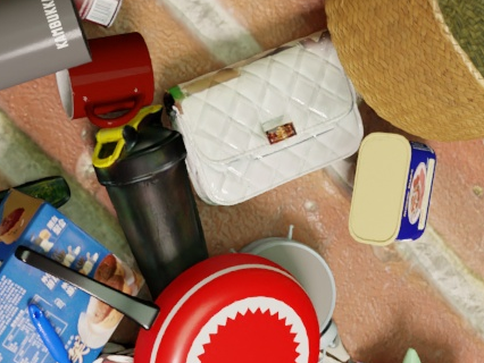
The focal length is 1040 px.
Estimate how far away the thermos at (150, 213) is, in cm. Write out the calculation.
Opposite edges: (100, 128), (170, 282)
Actual size across the view ≈ 17.3 cm
Size in the image = sqrt((170 - 100)^2 + (282 - 128)^2) = 169 px
Depth = focal length * actual size / size in the image = 1040 * 17.3 / 169 = 106.5 cm
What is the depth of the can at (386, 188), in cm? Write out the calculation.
Opposite edges: (401, 134), (383, 245)
Actual size across the view ≈ 12.1 cm
Size in the image = sqrt((401 - 383)^2 + (245 - 134)^2) = 112 px
Depth = focal length * actual size / size in the image = 1040 * 12.1 / 112 = 112.4 cm
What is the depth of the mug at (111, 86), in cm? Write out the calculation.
Opposite edges: (56, 80), (154, 80)
Actual size across the view ≈ 9.5 cm
Size in the image = 154 - 56 = 98 px
Depth = focal length * actual size / size in the image = 1040 * 9.5 / 98 = 100.8 cm
